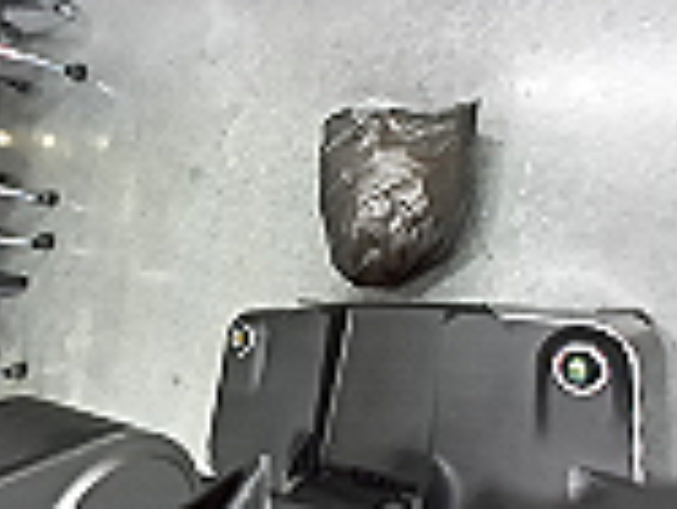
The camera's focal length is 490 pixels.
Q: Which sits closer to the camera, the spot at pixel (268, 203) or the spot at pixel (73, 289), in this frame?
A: The spot at pixel (268, 203).
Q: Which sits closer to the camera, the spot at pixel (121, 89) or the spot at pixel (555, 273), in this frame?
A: The spot at pixel (555, 273).
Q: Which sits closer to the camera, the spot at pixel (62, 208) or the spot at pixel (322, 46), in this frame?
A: The spot at pixel (322, 46).
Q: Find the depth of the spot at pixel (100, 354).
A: 5.3 ft.
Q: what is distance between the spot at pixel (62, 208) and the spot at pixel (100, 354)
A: 2.1 ft.
